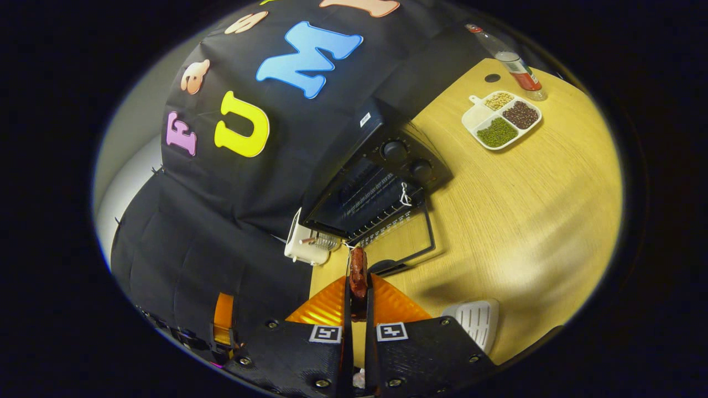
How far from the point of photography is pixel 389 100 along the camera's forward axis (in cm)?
49.0

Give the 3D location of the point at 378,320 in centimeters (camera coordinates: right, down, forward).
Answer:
(1.2, 7.1, 7.5)

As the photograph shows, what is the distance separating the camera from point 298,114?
55.6cm

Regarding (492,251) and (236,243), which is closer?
(492,251)

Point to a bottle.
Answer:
(517, 66)

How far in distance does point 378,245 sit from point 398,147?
0.27m

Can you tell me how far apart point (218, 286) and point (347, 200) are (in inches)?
46.80

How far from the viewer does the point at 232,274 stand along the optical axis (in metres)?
0.96

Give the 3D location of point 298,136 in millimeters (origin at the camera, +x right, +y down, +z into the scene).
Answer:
(-226, -299, 628)

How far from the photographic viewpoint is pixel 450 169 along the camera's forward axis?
0.33 metres

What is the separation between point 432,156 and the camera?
0.925 feet

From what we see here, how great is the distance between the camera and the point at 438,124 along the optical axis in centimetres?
41.8

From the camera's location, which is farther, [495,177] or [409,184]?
[409,184]

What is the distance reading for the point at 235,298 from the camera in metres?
0.83

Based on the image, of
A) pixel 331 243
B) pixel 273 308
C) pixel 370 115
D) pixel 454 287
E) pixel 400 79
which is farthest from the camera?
pixel 273 308

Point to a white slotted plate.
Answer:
(474, 320)

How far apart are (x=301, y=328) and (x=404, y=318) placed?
5.4cm

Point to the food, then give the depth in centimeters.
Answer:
(358, 273), 11.8 centimeters

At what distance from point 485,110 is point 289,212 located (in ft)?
3.26

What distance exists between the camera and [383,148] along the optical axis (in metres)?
0.27
